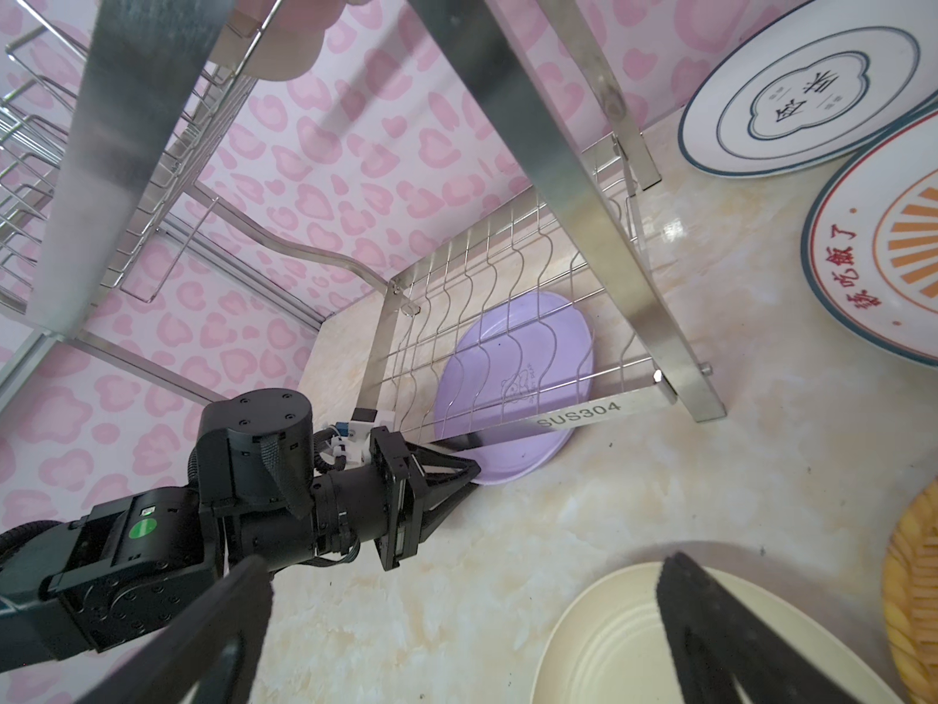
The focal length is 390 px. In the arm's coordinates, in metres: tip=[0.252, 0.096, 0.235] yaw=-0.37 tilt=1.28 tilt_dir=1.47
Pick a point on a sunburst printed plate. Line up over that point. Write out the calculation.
Sunburst printed plate: at (915, 228)
Going straight down, the gripper lands at: (722, 653)
Error right in the picture ≈ 0.196 m
Error up in the picture ≈ 0.193 m
Picture right, in the arm's axes = (cos(yaw), sin(yaw)) = (cos(-0.37), sin(-0.37)) = (0.932, -0.362)
Picture up, in the arm's axes = (-sin(yaw), cos(yaw)) = (0.362, 0.932)
Move = error right · picture right + error up · picture up = 0.196 · (0.932, -0.362) + 0.193 · (0.362, 0.932) = (0.253, 0.109) m
New position = tip + move = (0.252, 0.096) + (0.253, 0.109) = (0.505, 0.205) m
Distance to move = √(0.253² + 0.109²) = 0.275 m
Lined up before moving (within 0.02 m)? 0.275 ≥ 0.02, so no
